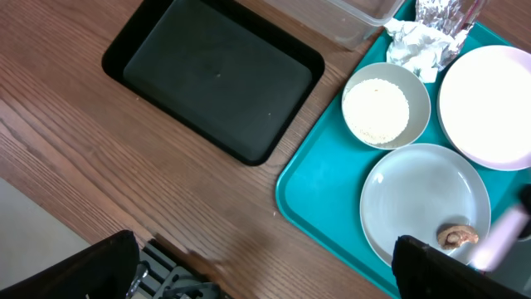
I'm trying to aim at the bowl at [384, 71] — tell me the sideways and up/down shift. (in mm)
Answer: 167 millimetres right and 6 millimetres up in the gripper frame.
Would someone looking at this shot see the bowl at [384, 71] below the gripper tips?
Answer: No.
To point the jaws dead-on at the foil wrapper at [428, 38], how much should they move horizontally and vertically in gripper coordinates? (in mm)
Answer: The sideways and vertical offset from the gripper's axis to the foil wrapper at [428, 38] is 227 millimetres right and 48 millimetres up.
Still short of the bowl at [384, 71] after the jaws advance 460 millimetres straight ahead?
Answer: no
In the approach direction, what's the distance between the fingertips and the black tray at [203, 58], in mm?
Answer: 359 millimetres in the pointing direction.
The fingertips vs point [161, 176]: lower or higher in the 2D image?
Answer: The fingertips are lower in the 2D image.
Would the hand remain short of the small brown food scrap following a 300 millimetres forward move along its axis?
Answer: no
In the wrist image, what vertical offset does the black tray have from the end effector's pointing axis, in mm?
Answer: Shift 17 millimetres up to line up.
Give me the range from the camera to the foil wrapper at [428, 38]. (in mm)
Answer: It's roughly 374 millimetres from the lens.
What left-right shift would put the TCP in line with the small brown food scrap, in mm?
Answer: Maybe 269 millimetres right.
